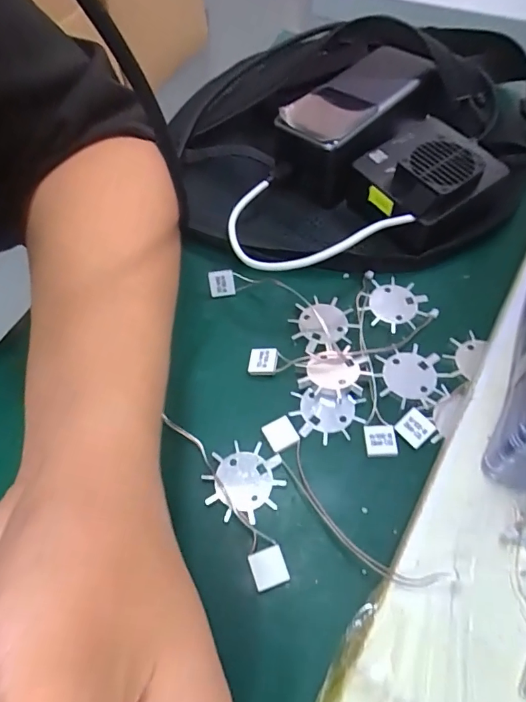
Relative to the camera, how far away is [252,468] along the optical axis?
0.237m

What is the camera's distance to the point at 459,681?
0.171m

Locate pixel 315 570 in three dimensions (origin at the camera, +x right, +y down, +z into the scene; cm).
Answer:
(2.4, 10.1, 21.5)

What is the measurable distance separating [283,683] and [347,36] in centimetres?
41.5

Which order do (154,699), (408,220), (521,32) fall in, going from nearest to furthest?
(154,699)
(408,220)
(521,32)

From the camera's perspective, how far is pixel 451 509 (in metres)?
0.203

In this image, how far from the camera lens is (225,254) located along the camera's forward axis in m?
0.325

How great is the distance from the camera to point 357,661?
0.174 metres

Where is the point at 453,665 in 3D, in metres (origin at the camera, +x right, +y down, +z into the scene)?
(0.071, 0.117, 0.174)

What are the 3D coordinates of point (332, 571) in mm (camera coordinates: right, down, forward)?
(32, 102, 214)

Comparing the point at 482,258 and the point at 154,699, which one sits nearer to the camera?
the point at 154,699

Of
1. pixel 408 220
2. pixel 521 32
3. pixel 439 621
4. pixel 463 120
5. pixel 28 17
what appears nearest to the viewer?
pixel 439 621

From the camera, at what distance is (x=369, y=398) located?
10.04 inches

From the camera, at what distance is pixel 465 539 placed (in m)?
0.197

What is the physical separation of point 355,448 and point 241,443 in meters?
0.060

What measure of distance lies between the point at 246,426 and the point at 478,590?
127 millimetres

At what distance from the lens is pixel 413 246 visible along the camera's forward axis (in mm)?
296

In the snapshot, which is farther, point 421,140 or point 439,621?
point 421,140

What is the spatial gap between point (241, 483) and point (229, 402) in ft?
0.154

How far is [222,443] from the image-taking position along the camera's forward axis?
245 millimetres

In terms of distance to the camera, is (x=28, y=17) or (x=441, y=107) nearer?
(x=28, y=17)

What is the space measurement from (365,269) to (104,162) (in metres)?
0.168

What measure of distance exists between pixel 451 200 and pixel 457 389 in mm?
116
